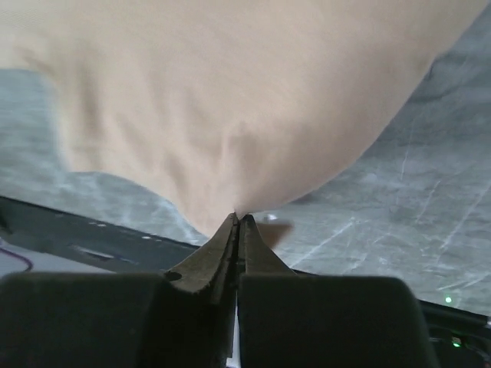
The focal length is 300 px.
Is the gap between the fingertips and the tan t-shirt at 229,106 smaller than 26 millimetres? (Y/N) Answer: N
